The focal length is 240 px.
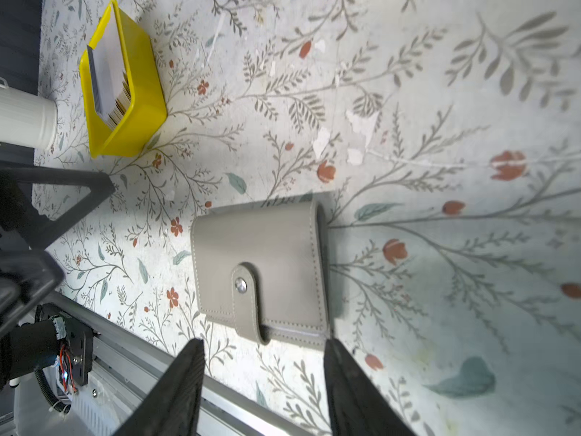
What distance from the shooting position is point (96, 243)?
311 mm

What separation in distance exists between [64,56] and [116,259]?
402 millimetres

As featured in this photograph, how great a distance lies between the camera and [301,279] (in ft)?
0.460

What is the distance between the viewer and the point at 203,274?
177 mm

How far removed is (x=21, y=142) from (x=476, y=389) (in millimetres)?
659

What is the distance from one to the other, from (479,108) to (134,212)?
0.304 m

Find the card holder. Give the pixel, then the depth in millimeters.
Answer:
(260, 264), 151 millimeters

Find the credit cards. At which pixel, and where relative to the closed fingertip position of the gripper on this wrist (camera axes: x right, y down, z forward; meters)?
[108,75], offset (-0.166, -0.178, 0.122)

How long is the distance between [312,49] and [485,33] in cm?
8.9

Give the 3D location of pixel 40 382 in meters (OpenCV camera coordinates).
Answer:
(-0.413, 0.255, 0.366)

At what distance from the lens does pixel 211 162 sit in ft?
0.670

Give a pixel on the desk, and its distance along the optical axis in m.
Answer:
(457, 113), 0.123 m

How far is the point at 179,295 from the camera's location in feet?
0.721

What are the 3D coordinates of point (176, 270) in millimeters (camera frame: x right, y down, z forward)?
(-110, 46, 224)

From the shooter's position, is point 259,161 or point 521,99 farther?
point 259,161

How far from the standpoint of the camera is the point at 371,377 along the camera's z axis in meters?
0.138

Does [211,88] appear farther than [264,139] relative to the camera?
Yes

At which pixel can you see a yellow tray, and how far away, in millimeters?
(139, 124), 223 millimeters

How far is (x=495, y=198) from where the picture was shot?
0.116 meters

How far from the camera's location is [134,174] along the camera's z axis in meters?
0.266

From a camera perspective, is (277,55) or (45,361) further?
(45,361)
